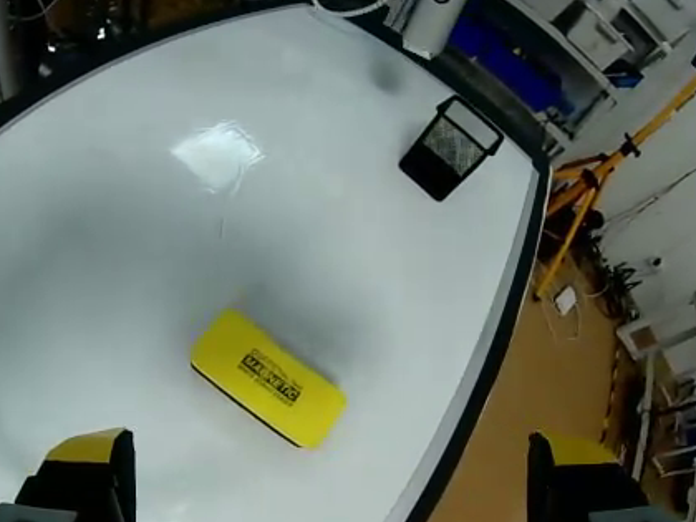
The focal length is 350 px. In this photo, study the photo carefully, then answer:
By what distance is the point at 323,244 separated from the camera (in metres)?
0.32

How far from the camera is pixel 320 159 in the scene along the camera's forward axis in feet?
1.22

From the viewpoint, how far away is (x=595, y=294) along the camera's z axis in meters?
1.96

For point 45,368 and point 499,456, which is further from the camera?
point 499,456

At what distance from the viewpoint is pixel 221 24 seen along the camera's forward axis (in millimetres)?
452

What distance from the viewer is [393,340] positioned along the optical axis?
0.30 meters

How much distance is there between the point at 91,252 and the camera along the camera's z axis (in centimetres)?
23.3

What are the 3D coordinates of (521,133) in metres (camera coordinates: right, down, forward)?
(0.372, -0.279, 0.652)

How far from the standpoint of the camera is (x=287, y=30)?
0.50m

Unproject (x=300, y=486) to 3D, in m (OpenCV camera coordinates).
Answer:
(-0.033, 0.164, 0.216)

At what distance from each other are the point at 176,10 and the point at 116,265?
245.9 centimetres

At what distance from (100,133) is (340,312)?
31.3 cm

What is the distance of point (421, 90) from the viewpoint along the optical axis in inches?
21.82

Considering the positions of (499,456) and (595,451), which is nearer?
(595,451)

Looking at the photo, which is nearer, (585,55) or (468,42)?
(585,55)

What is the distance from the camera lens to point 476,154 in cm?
37.9

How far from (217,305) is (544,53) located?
2.20 meters

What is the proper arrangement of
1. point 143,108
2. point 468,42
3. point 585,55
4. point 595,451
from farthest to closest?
point 468,42
point 585,55
point 143,108
point 595,451

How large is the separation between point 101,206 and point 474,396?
39.5 cm

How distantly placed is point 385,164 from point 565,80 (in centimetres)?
199.6

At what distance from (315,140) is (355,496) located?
361 mm

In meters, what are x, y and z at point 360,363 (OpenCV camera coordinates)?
(0.011, 0.085, 0.280)

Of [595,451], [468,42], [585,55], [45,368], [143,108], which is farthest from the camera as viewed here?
[468,42]
